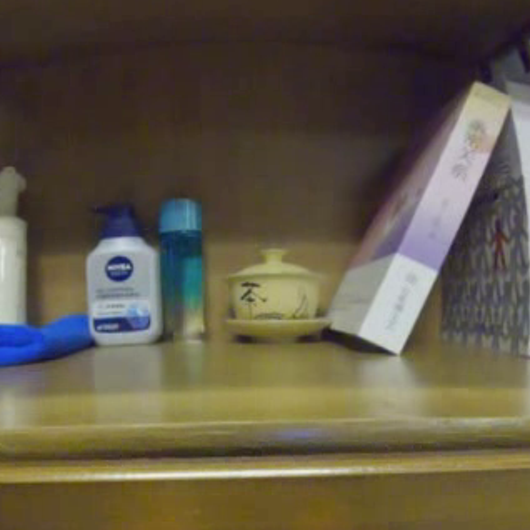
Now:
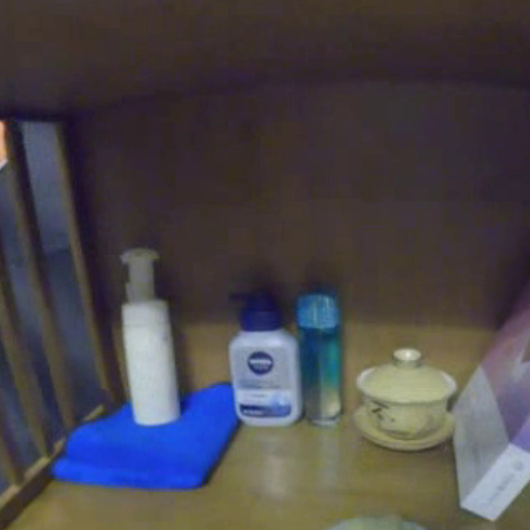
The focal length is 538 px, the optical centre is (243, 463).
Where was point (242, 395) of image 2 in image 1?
[97, 308]
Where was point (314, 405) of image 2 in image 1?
[176, 323]
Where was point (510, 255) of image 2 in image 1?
[363, 177]
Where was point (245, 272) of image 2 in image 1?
[106, 202]
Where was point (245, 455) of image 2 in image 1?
[95, 354]
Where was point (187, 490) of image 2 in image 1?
[23, 365]
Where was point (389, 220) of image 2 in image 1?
[247, 150]
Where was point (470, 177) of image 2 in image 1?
[322, 114]
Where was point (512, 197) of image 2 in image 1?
[360, 129]
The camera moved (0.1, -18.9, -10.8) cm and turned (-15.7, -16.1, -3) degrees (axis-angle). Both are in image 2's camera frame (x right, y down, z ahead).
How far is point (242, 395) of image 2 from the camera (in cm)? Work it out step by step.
Same point in image 1: (97, 308)
Lens distortion: too large to triangulate
Depth by eye ≈ 49.0 cm
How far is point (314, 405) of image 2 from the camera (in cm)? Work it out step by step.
Same point in image 1: (176, 323)
Lens distortion: too large to triangulate
Depth by eye ≈ 49.0 cm
